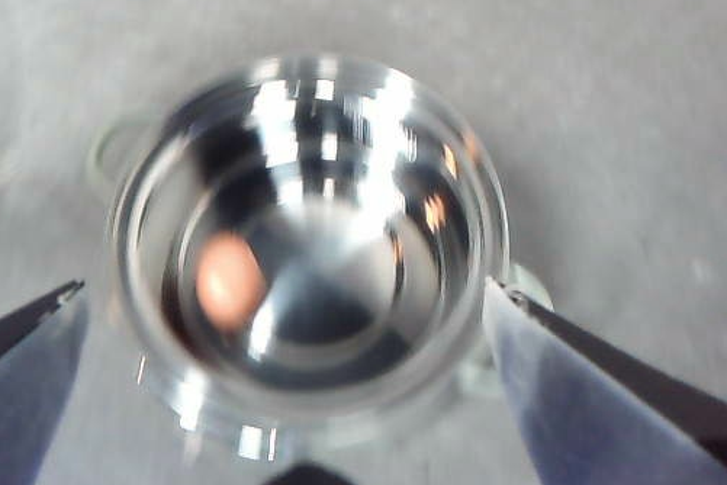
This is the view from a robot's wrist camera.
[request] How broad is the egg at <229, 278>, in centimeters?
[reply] Roughly 5.1 cm.
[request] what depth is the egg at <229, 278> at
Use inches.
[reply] The egg at <229, 278> sits about 17.3 in away.
